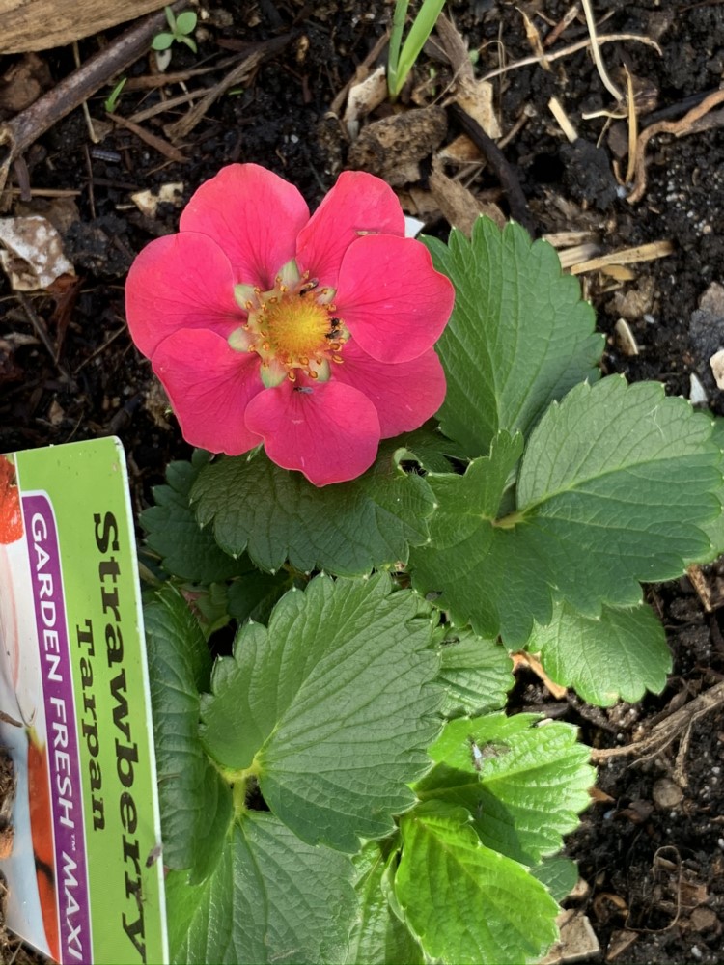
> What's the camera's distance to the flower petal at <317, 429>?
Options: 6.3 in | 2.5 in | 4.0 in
6.3 in
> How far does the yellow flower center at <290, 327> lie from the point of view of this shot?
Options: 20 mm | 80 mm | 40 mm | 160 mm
160 mm
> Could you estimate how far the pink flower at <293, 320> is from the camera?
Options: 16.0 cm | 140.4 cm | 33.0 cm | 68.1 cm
16.0 cm
